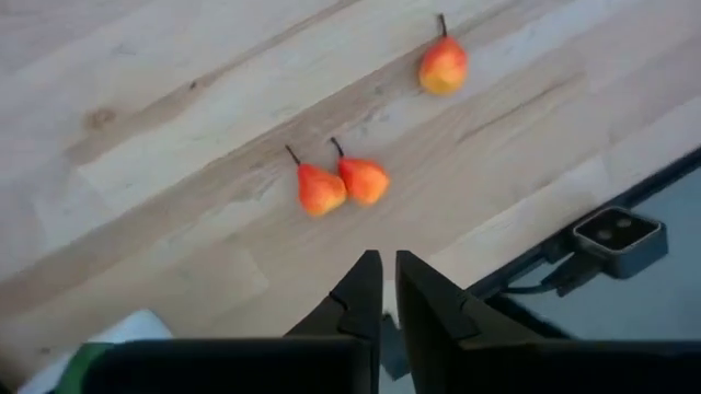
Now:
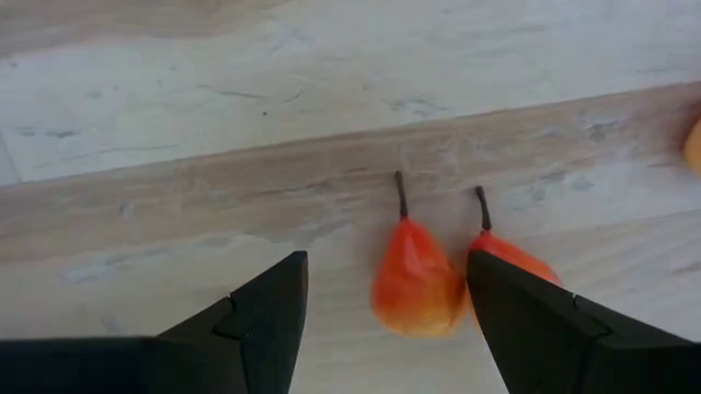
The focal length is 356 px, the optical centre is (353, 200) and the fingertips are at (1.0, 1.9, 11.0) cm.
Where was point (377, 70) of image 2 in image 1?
[260, 101]
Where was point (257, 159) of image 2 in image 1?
[220, 164]
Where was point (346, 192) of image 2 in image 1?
[268, 164]
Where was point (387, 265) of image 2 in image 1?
[301, 190]
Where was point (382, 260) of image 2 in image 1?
[299, 189]
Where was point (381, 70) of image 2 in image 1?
[262, 101]
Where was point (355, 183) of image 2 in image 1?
[271, 158]
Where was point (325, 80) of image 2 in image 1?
[238, 115]
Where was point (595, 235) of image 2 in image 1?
[404, 139]
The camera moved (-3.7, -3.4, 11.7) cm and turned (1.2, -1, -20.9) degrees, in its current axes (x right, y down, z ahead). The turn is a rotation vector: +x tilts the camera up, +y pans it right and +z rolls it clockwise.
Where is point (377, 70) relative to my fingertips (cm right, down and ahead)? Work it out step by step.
Match in image 1: (260, 101)
Lens distortion: small
Without the rotation = (260, 101) rotated by (-1.2, 1, 20.9) degrees = (307, 84)
Parallax in x = 307 − 377 = -70 px
Pixels from centre = 307 − 353 = -46 px
Depth = (focal length × move right − pixels from centre × move ahead) ÷ parallax = (356 × (-3.7) − (-46) × 11.7) ÷ (-70) = (-1317.2 − (-538.2)) ÷ (-70) = -779 ÷ (-70) = 11.1 cm
Right of the camera = (x − centre x) × depth ÷ focal length = (377 − 353) × 11.1 ÷ 356 = 0.7 cm
Down from the camera = (y − centre y) × depth ÷ focal length = (70 − 200) × 11.1 ÷ 356 = -4.1 cm
Offset = (right, down, depth) − fingertips = (0.7, -4.1, 11.1) − (1.0, 1.9, 11.0) = (-0.3, -6.0, 0.1) cm
Would closing now pinch that exact spot? no
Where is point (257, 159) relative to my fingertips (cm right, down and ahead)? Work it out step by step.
Match in image 1: (220, 164)
Lens distortion: small
Without the rotation = (220, 164) rotated by (-1.2, 1, 20.9) degrees = (247, 128)
Parallax in y = 128 − 159 = -31 px
Pixels from centre = 128 − 200 = -72 px
Depth = (focal length × move down − pixels from centre × move ahead) ÷ parallax = (356 × (-3.4) − (-72) × 11.7) ÷ (-31) = (-1210.4 − (-842.4)) ÷ (-31) = -368 ÷ (-31) = 11.9 cm
Right of the camera = (x − centre x) × depth ÷ focal length = (257 − 353) × 11.9 ÷ 356 = -3.2 cm
Down from the camera = (y − centre y) × depth ÷ focal length = (159 − 200) × 11.9 ÷ 356 = -1.4 cm
Offset = (right, down, depth) − fingertips = (-3.2, -1.4, 11.9) − (1.0, 1.9, 11.0) = (-4.2, -3.3, 0.9) cm
Would closing now pinch that exact spot? no
